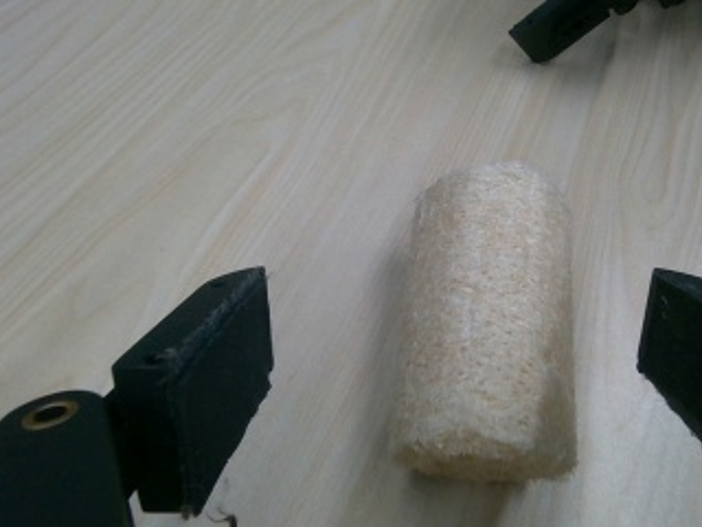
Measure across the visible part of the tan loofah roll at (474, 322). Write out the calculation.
Real size ≈ 4.4 cm
Opposite edges: (404, 322), (571, 322)
Size in pixels = 571 - 404 = 167 px
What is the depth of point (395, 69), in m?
0.235
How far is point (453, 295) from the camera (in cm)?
11.9
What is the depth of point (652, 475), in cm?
14.2
